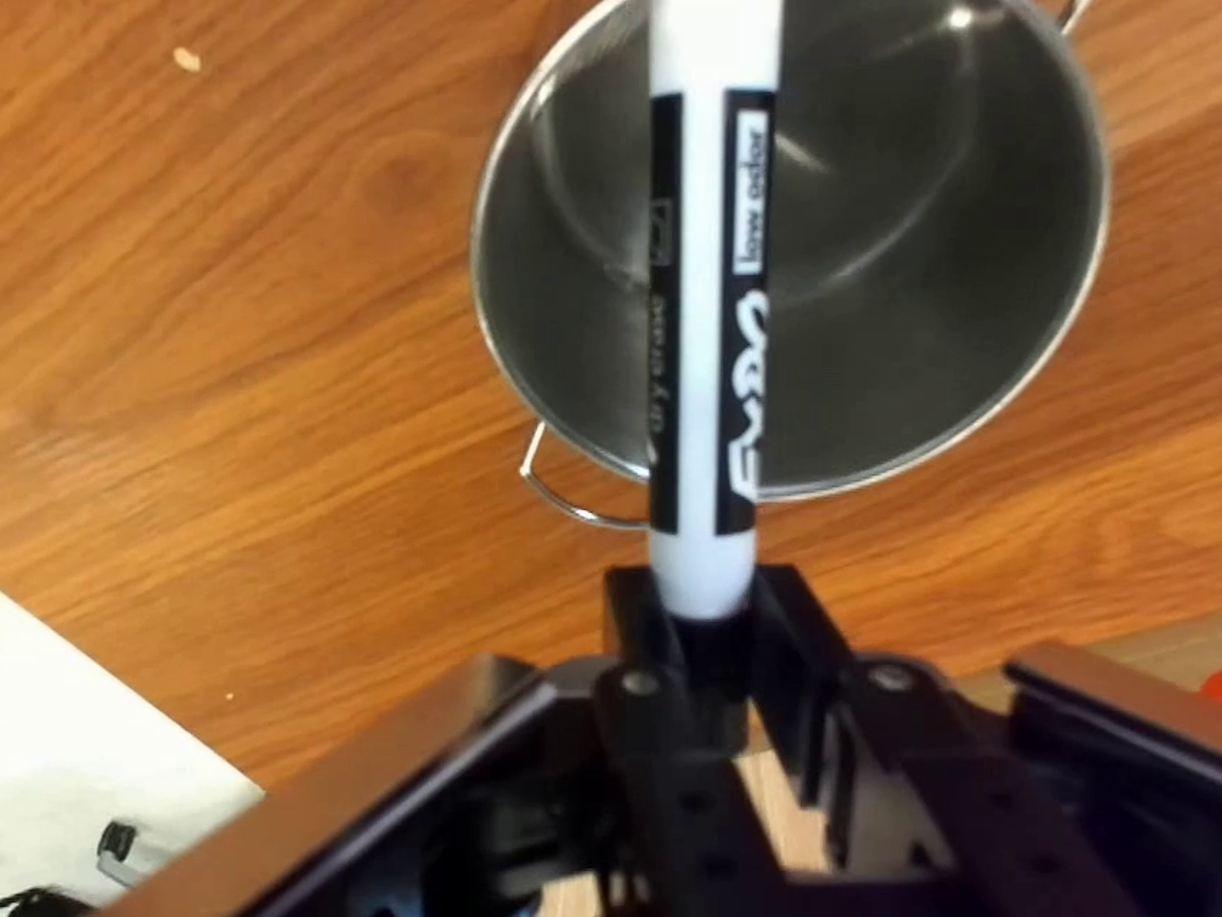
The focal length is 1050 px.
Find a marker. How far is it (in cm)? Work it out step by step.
Location: (696, 391)
Edge pixels: (649, 309), (767, 310)
Apparent size = √((767 − 649)² + (310 − 309)²) = 118 px
Physical size ≈ 1.6 cm
Distance from the camera = focal length × physical size / apparent size = 1050 × 1.6 / 118 = 14.2 cm
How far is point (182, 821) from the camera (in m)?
1.810
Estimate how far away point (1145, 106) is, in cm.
20.5
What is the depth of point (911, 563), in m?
0.292
